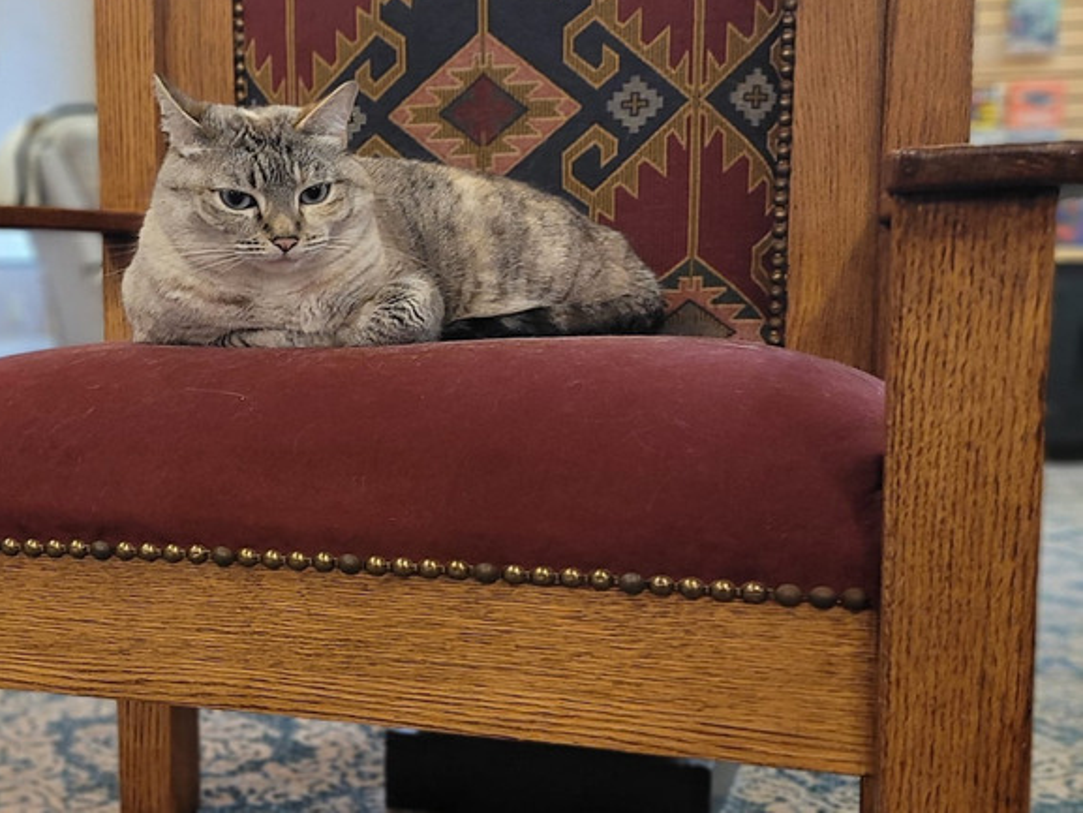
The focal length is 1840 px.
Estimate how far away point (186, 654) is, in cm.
92.2
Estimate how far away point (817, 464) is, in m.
0.826
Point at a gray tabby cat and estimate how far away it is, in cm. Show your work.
Pixel: (359, 243)
Endpoints: (149, 213), (655, 284)
Size in the image = sqrt((655 - 149)**2 + (284 - 213)**2) = 511 px
Actual size ~ 32.3 cm
Depth = focal length * actual size / size in the image = 1840 * 32.3 / 511 = 116.3 cm
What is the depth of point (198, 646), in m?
0.920
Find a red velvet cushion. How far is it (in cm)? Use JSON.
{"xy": [376, 457], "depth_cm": 87.0}
